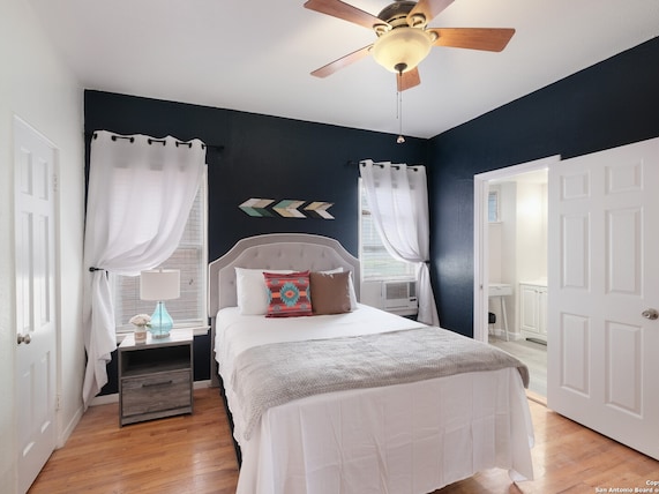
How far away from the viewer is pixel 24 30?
73.3 inches

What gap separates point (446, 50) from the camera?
2.37 metres

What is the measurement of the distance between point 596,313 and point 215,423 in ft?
10.1

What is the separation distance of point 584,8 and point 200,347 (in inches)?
152

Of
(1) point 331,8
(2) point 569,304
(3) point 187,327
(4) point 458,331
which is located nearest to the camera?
(1) point 331,8

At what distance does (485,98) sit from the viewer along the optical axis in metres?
3.21

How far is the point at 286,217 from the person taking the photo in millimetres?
3664

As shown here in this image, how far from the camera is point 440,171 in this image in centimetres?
425

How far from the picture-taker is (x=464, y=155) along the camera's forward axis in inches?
153

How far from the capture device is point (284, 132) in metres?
3.67

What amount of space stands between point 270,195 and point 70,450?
2.61 metres

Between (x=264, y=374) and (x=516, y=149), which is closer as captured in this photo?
(x=264, y=374)

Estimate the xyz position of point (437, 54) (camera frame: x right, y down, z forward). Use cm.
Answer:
(78, -138, 244)

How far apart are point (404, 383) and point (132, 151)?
9.73ft

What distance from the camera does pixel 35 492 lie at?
1.90 m

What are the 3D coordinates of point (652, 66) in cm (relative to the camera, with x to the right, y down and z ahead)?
(220, -123, 233)

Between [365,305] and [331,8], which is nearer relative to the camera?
[331,8]

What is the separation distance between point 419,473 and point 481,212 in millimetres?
2803

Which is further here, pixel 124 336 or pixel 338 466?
pixel 124 336

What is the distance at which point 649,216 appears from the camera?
2269 millimetres

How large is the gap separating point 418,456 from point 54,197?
2823 mm

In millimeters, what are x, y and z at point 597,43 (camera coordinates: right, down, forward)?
(1838, -1400, 2341)

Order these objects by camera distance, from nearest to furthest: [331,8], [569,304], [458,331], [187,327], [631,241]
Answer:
[331,8] → [631,241] → [569,304] → [187,327] → [458,331]
